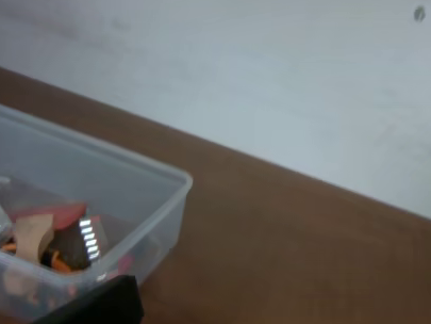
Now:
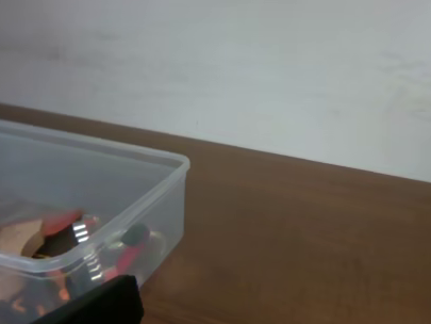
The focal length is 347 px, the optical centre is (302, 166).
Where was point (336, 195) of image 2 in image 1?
[319, 214]
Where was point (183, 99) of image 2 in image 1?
[189, 98]
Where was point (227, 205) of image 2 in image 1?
[219, 213]
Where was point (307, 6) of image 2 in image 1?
[318, 35]
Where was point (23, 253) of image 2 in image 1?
[39, 249]
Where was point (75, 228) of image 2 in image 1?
[81, 224]
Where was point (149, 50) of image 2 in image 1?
[162, 47]
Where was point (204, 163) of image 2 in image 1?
[202, 165]
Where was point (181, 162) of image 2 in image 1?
[185, 180]
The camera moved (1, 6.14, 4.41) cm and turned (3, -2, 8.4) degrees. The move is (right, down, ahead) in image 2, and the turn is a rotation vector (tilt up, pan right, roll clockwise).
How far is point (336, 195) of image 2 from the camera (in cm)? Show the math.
Same point in image 1: (319, 214)
Lens distortion: small
Without the rotation = (319, 214) rotated by (-3, 2, -8.4) degrees = (340, 229)
Shift in y = 229 - 195 = 34 px
Pixels from centre = 229 - 166 = 63 px
Depth = (focal length * move down - pixels from centre * move ahead) / shift = (347 * 6.14 - 63 * 4.41) / 34 = (2130.58 - 277.83) / 34 = 1852.75 / 34 = 54.5 cm
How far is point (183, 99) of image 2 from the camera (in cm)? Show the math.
Same point in image 1: (189, 98)
Lens distortion: small
Without the rotation = (189, 98) rotated by (-3, 2, -8.4) degrees = (196, 133)
Shift in y = 133 - 99 = 34 px
Pixels from centre = 133 - 166 = -33 px
Depth = (focal length * move down - pixels from centre * move ahead) / shift = (347 * 6.14 - (-33) * 4.41) / 34 = (2130.58 - (-145.53)) / 34 = 2276.11 / 34 = 66.9 cm
